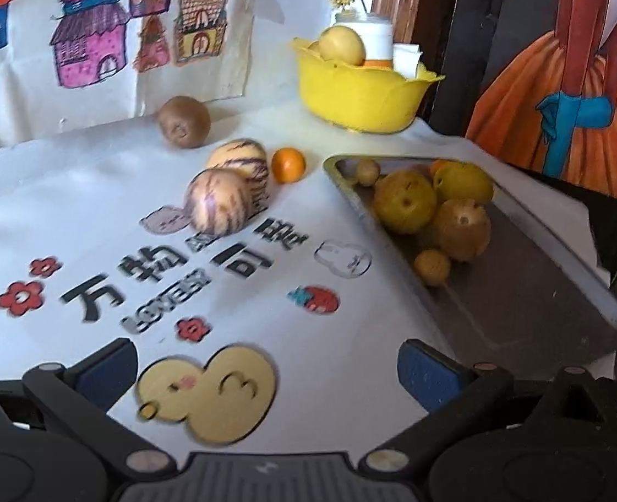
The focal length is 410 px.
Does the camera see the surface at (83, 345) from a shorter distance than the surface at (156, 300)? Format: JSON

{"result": true}

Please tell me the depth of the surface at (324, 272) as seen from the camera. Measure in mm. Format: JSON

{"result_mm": 274}

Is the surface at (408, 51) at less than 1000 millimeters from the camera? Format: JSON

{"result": true}

